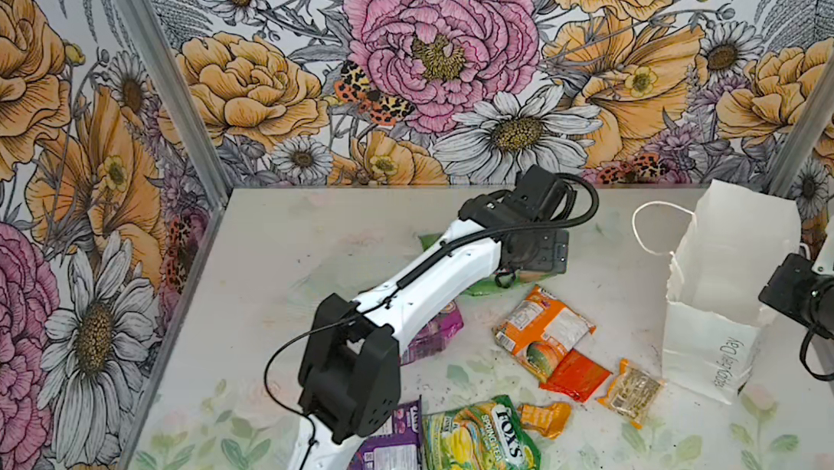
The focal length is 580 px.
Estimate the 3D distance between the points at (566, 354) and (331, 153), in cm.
62.2
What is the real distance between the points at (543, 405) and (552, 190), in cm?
36.9
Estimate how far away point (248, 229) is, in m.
1.157
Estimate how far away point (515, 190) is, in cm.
74.7
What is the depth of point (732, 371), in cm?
83.7
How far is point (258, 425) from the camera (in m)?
0.904
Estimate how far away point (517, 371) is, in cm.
96.5
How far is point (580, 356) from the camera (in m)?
0.976
